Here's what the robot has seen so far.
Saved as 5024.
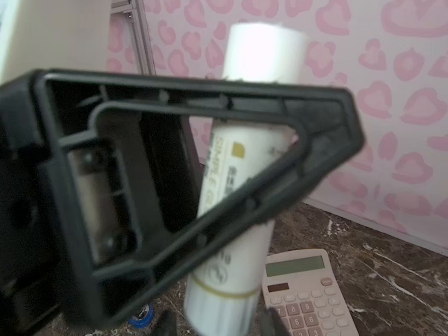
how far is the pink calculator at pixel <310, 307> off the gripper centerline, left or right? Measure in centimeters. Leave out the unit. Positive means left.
-14.6
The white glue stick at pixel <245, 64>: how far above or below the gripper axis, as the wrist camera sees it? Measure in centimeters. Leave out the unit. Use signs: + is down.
-6.8
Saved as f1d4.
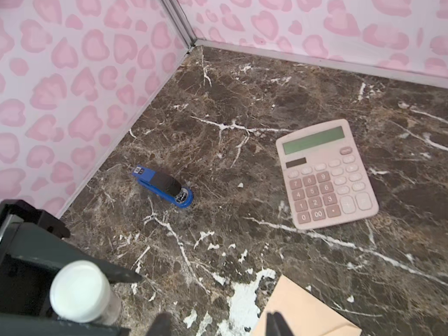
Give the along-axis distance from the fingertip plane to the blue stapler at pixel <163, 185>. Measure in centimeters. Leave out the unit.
37.2
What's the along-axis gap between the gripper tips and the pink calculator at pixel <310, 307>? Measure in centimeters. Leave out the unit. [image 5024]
21.9
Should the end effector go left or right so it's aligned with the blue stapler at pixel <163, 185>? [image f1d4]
left
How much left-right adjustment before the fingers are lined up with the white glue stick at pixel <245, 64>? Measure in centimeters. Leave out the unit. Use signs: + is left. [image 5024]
-1.0
